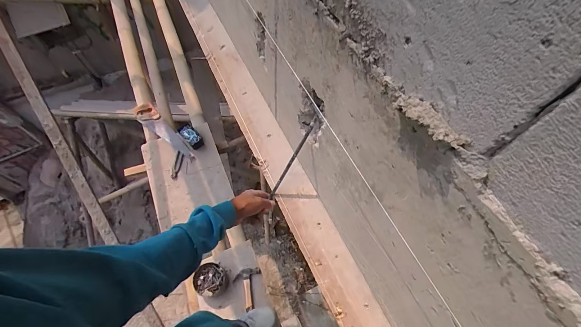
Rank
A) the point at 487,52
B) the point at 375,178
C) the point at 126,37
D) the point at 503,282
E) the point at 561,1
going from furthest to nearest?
the point at 126,37 > the point at 375,178 > the point at 503,282 > the point at 487,52 > the point at 561,1

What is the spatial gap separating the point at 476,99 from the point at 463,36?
47 mm

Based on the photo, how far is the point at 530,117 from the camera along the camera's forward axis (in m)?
0.186

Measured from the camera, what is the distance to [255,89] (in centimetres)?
81.1

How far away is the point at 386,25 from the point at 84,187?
1023 mm

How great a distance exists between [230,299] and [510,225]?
1196mm

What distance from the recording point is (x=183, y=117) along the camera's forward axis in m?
2.568

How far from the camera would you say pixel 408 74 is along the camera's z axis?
0.271 metres

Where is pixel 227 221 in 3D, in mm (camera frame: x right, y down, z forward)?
(-127, 116, 578)

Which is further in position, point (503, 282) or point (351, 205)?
point (351, 205)

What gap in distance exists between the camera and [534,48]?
0.550 ft

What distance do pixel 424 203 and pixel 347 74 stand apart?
18.0cm

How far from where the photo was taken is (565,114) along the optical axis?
0.548 feet

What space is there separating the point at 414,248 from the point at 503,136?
0.198 m

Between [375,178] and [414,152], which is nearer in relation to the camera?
[414,152]

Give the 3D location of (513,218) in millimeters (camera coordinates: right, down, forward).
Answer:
(175, 43, 225)

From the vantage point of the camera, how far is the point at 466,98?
0.223 metres

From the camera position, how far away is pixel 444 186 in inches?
10.82

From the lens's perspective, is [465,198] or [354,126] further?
[354,126]

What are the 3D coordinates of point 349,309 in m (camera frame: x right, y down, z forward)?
(0.119, 0.295, 0.580)

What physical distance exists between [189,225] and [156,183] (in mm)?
1073

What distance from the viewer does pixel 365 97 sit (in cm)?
34.3

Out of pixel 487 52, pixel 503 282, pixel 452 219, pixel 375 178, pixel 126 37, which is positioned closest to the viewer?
pixel 487 52
